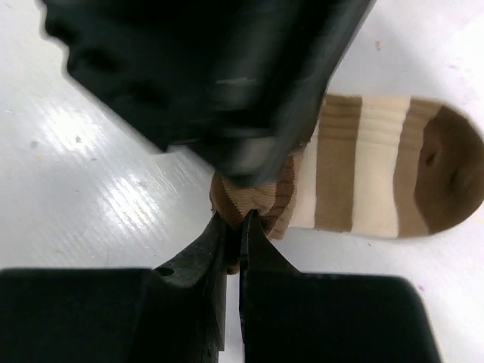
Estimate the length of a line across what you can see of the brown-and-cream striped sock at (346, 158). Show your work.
Actual span: about 7.6 cm
Edges: (346, 96), (347, 231)
Apparent span = sqrt((347 - 346)^2 + (231 - 96)^2) = 135 px
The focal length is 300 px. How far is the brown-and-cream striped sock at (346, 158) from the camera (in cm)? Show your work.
Distance from the camera = focal length * actual span / apparent span = 300 * 7.6 / 135 = 16.9 cm
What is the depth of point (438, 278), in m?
0.175
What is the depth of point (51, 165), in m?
0.162
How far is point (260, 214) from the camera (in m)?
0.142
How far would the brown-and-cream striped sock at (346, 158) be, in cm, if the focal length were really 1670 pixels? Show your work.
Distance from the camera = focal length * actual span / apparent span = 1670 * 7.6 / 135 = 94.0 cm
